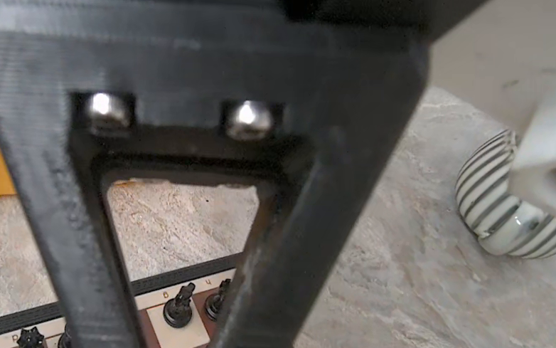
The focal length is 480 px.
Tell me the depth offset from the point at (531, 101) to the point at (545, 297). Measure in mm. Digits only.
342
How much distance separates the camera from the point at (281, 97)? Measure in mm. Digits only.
67
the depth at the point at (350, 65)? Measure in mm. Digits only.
68
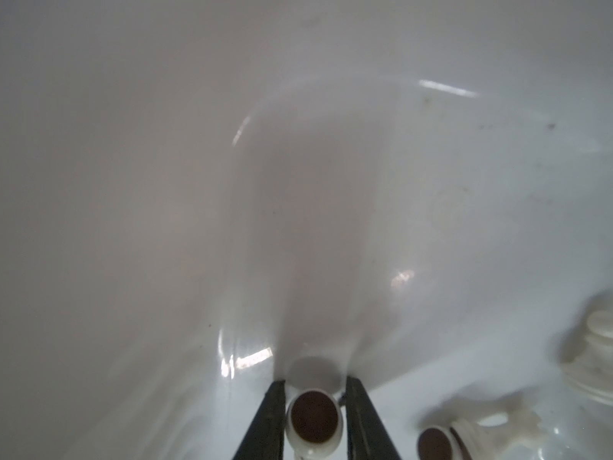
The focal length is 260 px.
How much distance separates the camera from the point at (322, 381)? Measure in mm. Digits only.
93
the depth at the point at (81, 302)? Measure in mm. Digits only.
91
